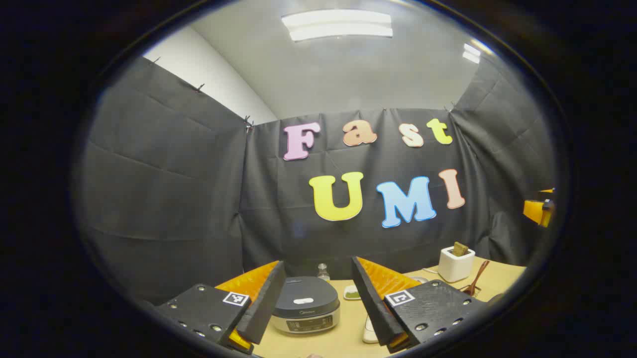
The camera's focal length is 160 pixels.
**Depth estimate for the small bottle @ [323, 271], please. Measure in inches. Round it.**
Somewhere near 29 in.

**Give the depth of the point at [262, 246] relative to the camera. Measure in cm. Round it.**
I'd say 93 cm.

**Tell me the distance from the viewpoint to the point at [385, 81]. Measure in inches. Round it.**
About 77 in from the camera.

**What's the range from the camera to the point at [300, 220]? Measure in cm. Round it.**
It's about 96 cm away.

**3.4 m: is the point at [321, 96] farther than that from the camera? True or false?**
False

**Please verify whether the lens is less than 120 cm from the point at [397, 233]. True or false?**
True

